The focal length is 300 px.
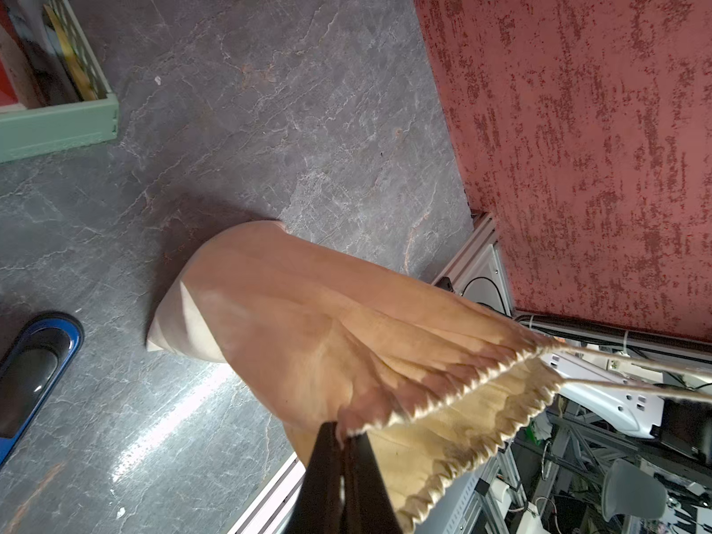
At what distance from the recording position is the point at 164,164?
0.961ft

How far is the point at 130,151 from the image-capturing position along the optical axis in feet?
0.90

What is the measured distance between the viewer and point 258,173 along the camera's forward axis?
35.7 cm

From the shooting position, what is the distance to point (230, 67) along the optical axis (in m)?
0.33

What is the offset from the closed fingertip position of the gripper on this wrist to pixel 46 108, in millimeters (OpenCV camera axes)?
(-189, -142, 82)

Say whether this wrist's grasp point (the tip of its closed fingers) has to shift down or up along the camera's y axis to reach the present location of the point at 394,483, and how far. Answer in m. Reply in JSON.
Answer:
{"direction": "down", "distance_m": 0.025}

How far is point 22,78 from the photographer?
7.25 inches

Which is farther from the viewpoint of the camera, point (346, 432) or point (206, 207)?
point (206, 207)

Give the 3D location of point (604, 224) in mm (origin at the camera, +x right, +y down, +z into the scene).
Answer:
(466, -74, 588)

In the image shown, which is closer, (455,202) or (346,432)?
(346,432)

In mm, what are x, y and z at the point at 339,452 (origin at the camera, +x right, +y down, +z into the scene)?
(-5, 47, 82)

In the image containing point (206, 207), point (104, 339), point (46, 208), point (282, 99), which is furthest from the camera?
point (282, 99)

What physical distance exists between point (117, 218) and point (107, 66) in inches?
5.05

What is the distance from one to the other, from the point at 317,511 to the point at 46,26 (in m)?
0.34

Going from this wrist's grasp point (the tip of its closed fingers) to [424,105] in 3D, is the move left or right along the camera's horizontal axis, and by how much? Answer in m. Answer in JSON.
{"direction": "right", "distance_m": 0.127}

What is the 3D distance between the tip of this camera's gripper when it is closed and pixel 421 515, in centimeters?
4.0

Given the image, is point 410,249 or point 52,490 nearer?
point 52,490

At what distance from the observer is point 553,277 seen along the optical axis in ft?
2.35

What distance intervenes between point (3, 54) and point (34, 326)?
7.25 inches

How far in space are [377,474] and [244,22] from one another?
0.43 m

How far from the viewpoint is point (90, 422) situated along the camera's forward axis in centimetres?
26.6

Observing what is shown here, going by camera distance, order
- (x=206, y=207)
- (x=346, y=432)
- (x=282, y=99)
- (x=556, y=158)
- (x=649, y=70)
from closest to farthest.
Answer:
(x=346, y=432)
(x=206, y=207)
(x=282, y=99)
(x=649, y=70)
(x=556, y=158)

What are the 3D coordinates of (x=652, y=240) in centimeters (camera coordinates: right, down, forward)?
(52.0, -4.5, 55.3)

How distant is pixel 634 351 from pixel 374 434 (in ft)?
2.57

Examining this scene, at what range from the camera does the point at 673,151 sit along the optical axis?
1.551 feet

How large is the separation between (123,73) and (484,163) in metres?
0.64

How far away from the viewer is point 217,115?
12.72 inches
